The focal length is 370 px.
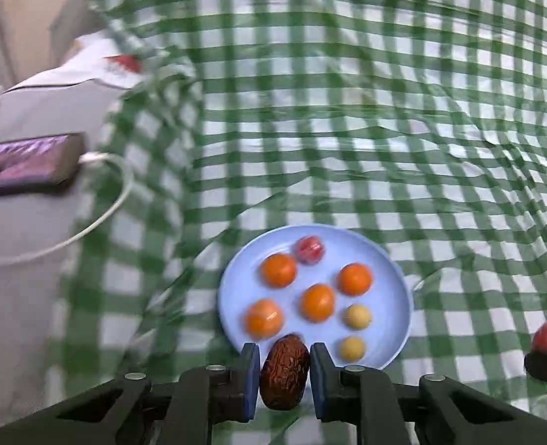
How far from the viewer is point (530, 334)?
35.3 cm

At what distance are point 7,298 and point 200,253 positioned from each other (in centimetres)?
24.2

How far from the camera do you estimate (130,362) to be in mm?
319

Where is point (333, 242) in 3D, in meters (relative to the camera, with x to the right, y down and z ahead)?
(0.071, 0.023, 0.435)

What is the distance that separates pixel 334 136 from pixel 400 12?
286 millimetres

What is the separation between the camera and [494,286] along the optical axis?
0.40m

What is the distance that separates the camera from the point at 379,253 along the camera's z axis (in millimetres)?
413

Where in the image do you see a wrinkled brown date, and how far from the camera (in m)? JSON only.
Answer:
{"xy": [284, 378], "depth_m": 0.123}

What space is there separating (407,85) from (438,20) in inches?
6.45

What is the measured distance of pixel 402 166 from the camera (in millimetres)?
565

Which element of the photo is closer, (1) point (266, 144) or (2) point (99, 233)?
(2) point (99, 233)

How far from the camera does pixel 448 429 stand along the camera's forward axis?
0.206 feet

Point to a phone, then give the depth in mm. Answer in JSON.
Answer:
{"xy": [13, 166], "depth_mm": 280}

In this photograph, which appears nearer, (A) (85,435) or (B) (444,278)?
(A) (85,435)

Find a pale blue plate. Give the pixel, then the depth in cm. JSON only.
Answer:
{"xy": [396, 294], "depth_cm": 38.2}

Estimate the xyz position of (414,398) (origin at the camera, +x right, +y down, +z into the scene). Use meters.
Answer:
(0.039, 0.048, 0.088)

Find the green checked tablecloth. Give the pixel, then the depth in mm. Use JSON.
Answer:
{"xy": [445, 154], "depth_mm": 587}

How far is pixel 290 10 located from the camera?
57.2cm

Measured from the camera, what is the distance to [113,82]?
433 mm

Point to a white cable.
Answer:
[87, 231]

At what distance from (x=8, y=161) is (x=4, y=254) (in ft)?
0.36

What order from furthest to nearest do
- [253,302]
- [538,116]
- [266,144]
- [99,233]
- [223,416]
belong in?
[538,116] → [266,144] → [253,302] → [99,233] → [223,416]
